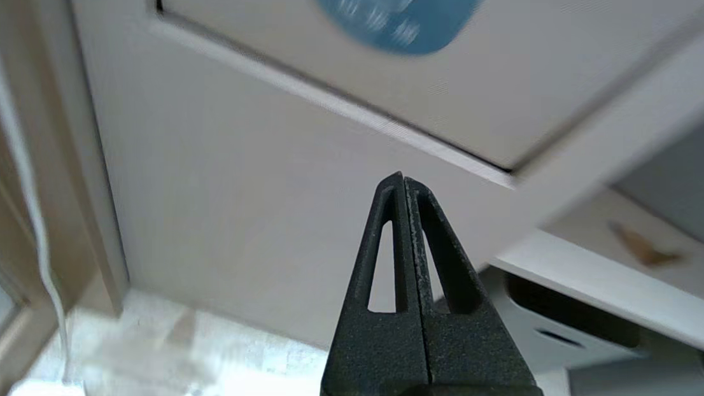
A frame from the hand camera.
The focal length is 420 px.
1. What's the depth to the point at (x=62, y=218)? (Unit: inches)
Around 17 inches.
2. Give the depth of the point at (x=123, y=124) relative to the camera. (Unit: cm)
Around 35 centimeters.
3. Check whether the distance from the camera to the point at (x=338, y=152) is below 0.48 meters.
Yes.
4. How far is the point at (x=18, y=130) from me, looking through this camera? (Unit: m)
Around 0.32 meters.
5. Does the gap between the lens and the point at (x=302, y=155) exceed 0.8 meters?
No.
